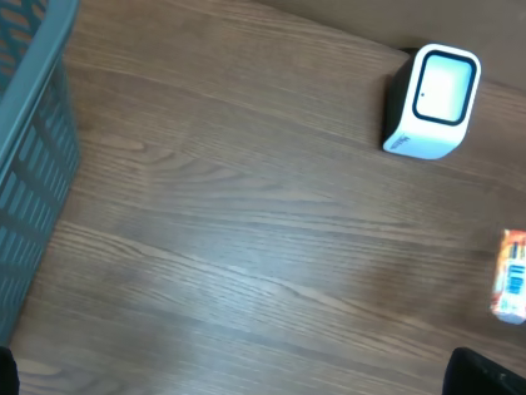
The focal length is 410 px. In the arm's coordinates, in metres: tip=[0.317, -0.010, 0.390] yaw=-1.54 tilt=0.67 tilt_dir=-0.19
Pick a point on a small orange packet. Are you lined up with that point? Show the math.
Small orange packet: at (517, 245)
Spot straight below the gripper: (165, 320)
Gap right in the image ≈ 0.286 m
Gap up in the image ≈ 0.068 m
Image right, in the arm's axes = (cos(yaw), sin(yaw)) = (cos(-1.54), sin(-1.54)) = (0.031, -1.000)
Image up, in the arm's axes = (-sin(yaw), cos(yaw)) = (1.000, 0.031)
Move = gap right × image right + gap up × image up = 0.286 × (0.031, -1.000) + 0.068 × (1.000, 0.031) = (0.077, -0.284) m
New position = tip + move = (0.317, -0.010) + (0.077, -0.284) = (0.394, -0.294) m
Distance to move = √(0.077² + (-0.284)²) = 0.294 m
Lined up (within 0.02 m)? 0.294 ≥ 0.02, so no
